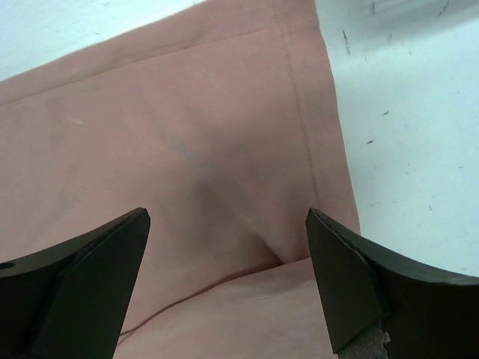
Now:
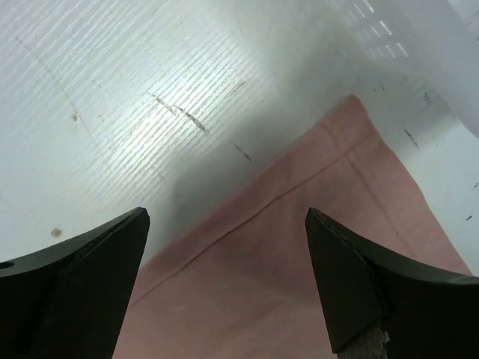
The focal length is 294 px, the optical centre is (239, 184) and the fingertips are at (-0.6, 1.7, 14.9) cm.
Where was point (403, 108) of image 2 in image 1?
[348, 7]
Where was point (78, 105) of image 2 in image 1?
out of view
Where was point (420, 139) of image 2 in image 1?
[353, 46]
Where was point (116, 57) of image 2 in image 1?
out of view
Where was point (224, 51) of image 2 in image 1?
out of view
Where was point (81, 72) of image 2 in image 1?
out of view
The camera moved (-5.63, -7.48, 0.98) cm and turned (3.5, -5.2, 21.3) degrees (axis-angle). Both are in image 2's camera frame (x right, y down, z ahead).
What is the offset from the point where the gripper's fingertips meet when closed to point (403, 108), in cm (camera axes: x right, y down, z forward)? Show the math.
Match in image 1: (348, 7)
Lens distortion: small
Corrected for the turn = (348, 7) rotated by (-3.5, 5.2, -21.3) degrees = (305, -6)
Shift in y = -6 − 108 = -114 px
Pixels from centre = -6 − 184 = -190 px
Depth = (focal length × move down − pixels from centre × move ahead) ÷ shift = (294 × (-7.48) − (-190) × 0.98) ÷ (-114) = (-2199.12 − (-186.2)) ÷ (-114) = -2012.92 ÷ (-114) = 17.7 cm
Right of the camera = (x − centre x) × depth ÷ focal length = (403 − 239) × 17.7 ÷ 294 = 9.9 cm
Down from the camera = (y − centre y) × depth ÷ focal length = (108 − 184) × 17.7 ÷ 294 = -4.6 cm
From the fingertips = (right, down, depth) − fingertips = (9.9, -4.6, 17.7) − (-0.6, 1.7, 14.9) = (10.5, -6.3, 2.8) cm
Between the fingers? no
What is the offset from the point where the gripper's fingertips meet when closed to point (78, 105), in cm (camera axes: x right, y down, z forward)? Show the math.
Match in image 1: out of view, so can't triangulate
Estimated depth ≈ 16.6 cm
Right of the camera = (x − centre x) × depth ÷ focal length = (78 − 239) × 16.6 ÷ 294 = -9.1 cm
Down from the camera = (y − centre y) × depth ÷ focal length = (105 − 184) × 16.6 ÷ 294 = -4.5 cm
From the fingertips = (right, down, depth) − fingertips = (-9.1, -4.5, 16.6) − (-0.6, 1.7, 14.9) = (-8.5, -6.2, 1.7) cm
Between the fingers? no
